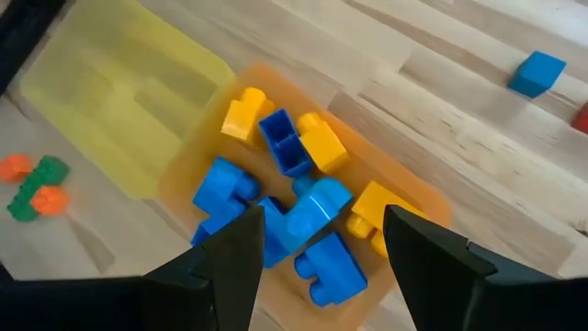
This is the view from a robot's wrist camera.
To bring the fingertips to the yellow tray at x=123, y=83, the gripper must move 27.3 cm left, 1.7 cm up and 35.7 cm forward.
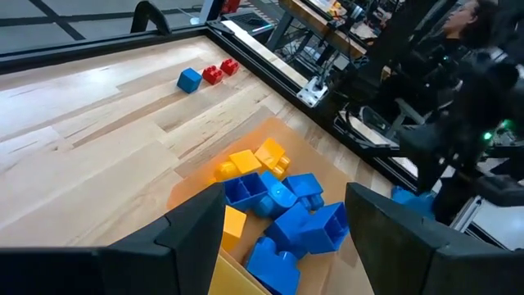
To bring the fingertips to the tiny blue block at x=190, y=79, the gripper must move 14.2 cm left, 1.3 cm up and 39.0 cm forward.
